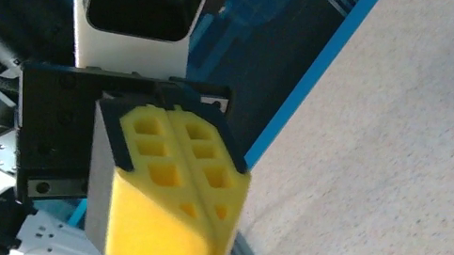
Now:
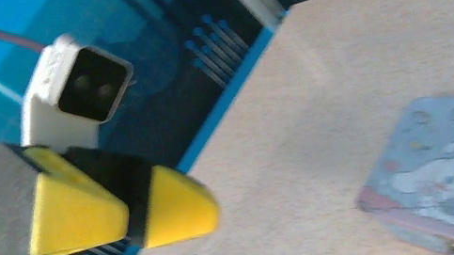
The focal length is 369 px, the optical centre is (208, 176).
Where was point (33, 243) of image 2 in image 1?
moved
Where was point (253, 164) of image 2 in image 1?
[372, 108]
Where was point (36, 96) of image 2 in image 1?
moved
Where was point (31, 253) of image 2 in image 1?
moved
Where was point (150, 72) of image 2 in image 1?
out of view
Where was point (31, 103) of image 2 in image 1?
moved
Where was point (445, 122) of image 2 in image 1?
out of view
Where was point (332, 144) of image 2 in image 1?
out of view
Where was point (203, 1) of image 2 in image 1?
out of view
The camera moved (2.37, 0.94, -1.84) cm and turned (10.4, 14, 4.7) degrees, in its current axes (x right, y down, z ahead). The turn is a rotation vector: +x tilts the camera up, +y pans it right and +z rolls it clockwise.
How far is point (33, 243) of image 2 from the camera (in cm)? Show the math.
Match in image 1: it moved, so can't triangulate
Depth by eye: about 14.6 cm
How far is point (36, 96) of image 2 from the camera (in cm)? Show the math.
Match in image 1: it moved, so can't triangulate
Depth by eye: about 21.6 cm
